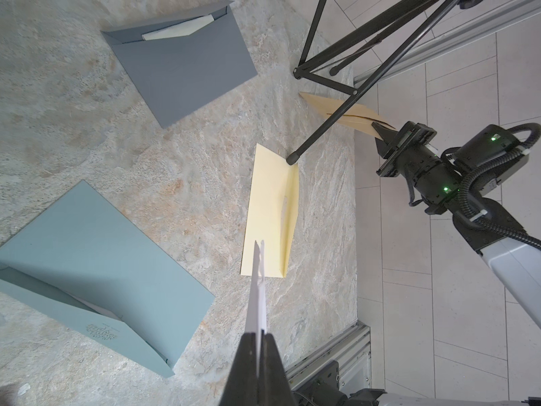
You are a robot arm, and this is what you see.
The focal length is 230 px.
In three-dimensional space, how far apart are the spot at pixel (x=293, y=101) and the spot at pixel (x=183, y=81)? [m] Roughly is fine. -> 0.25 metres
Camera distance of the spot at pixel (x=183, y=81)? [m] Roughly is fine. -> 0.31 metres
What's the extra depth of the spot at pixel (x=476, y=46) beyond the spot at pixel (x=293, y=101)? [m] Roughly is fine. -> 0.09 metres
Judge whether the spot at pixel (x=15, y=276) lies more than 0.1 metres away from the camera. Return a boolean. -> true
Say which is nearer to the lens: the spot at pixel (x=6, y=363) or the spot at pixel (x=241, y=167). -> the spot at pixel (x=6, y=363)
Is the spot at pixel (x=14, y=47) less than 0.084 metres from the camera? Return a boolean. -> false
